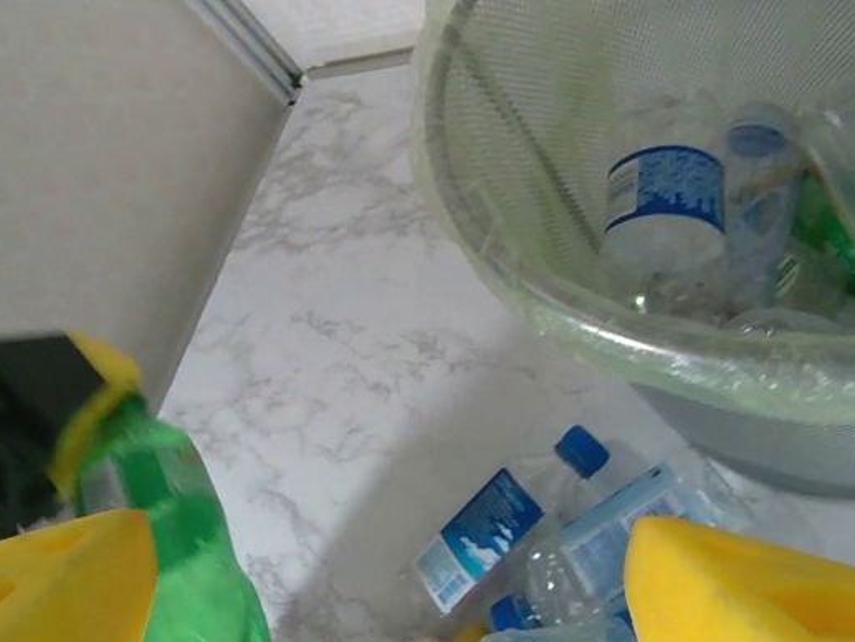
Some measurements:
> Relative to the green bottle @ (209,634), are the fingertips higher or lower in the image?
Higher.
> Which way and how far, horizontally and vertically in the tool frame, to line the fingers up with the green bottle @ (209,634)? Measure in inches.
Left: 2.8 inches; down: 5.9 inches.
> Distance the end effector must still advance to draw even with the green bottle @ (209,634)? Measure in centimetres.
10.2 centimetres.
